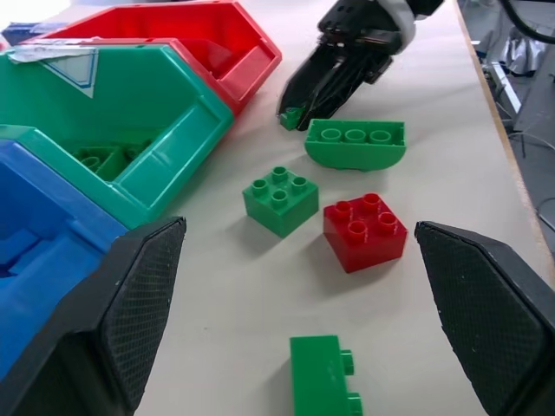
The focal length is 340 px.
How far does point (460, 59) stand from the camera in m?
0.351

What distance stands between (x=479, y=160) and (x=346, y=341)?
16.1 cm

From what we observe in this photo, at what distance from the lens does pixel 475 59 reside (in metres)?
0.347

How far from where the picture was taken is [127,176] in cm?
17.7

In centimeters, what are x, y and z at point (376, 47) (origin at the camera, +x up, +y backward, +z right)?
(11.9, -24.8, 7.3)

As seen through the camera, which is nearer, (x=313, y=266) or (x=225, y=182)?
(x=313, y=266)

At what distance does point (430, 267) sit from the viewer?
96mm

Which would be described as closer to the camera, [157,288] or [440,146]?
[157,288]

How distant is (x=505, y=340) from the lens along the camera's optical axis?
2.56 inches

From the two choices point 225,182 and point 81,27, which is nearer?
point 225,182

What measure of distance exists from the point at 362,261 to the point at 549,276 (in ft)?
0.283

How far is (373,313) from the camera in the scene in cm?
15.8

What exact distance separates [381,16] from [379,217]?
0.532ft

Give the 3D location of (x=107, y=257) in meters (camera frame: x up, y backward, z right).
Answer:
(-0.010, -0.071, -0.035)

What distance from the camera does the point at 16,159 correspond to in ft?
0.457

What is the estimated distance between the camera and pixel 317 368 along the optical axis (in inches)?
4.97
